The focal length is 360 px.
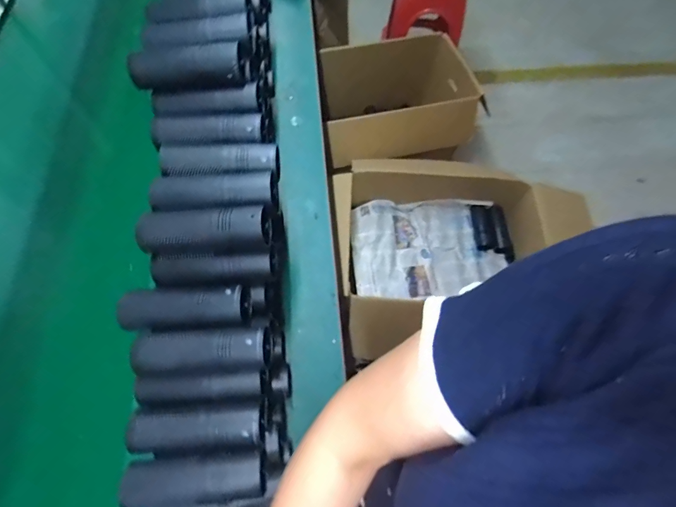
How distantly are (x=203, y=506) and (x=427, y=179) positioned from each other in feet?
3.497

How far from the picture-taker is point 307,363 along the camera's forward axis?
62.4 centimetres

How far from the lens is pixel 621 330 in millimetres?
154

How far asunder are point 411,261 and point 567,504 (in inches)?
43.08

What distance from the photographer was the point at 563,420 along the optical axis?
166mm

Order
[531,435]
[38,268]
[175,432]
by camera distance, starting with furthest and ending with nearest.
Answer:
[38,268] > [175,432] > [531,435]

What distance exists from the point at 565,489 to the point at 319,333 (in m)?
0.504

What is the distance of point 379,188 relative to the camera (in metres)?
1.275

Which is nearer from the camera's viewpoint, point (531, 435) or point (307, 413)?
point (531, 435)

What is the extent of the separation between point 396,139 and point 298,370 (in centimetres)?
116.0

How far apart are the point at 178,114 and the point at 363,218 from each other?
82.1 centimetres

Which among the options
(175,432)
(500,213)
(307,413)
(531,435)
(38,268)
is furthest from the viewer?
(500,213)

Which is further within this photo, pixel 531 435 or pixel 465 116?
pixel 465 116

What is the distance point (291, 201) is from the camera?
0.767m

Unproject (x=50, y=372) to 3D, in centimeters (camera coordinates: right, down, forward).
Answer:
(-56.8, 23.5, 71.5)

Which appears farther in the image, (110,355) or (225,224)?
(110,355)

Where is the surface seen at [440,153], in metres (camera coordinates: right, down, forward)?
(0.437, -0.426, 1.555)

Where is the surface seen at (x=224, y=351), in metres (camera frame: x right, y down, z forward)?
(-0.137, 0.117, 0.438)

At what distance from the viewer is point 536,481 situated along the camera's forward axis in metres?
0.171

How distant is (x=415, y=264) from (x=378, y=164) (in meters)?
0.366

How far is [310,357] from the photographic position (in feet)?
2.061

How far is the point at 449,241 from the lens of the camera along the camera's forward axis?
4.269 feet

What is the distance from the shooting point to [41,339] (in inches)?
28.50
